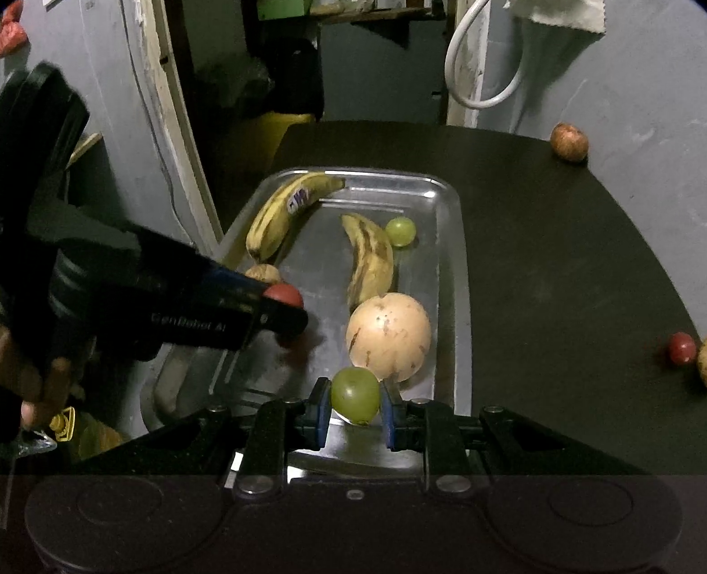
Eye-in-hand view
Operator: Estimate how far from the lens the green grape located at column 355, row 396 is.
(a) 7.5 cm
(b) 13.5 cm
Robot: b
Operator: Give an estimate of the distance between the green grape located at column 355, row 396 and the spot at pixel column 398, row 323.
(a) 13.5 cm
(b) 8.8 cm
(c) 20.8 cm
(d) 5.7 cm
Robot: d
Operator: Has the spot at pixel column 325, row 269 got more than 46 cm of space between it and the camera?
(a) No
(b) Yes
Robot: a
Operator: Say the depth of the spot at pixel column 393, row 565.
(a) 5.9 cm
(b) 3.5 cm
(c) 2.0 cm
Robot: b
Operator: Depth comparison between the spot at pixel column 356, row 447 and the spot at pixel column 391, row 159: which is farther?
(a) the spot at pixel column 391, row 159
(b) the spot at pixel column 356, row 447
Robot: a
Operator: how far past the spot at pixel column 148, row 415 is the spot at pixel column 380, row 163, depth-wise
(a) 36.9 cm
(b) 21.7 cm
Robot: b
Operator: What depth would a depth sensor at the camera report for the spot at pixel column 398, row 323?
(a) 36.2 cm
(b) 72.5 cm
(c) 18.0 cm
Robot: c
